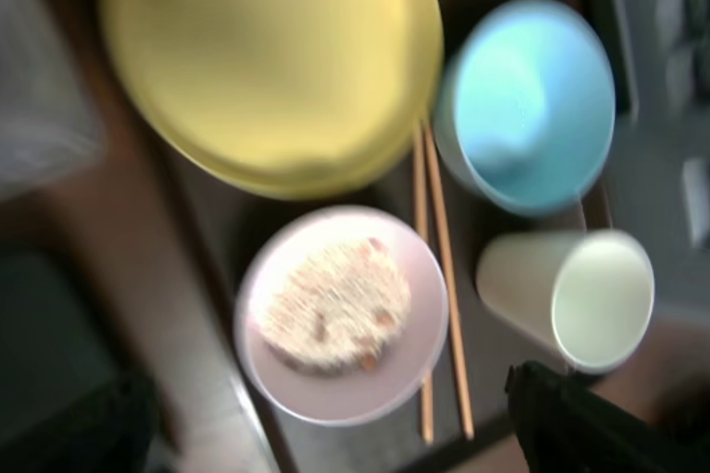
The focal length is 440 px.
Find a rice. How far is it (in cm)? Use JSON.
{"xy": [332, 319], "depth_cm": 28.1}
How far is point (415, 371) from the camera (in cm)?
26.9
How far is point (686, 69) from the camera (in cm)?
26.9
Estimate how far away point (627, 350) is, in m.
0.253
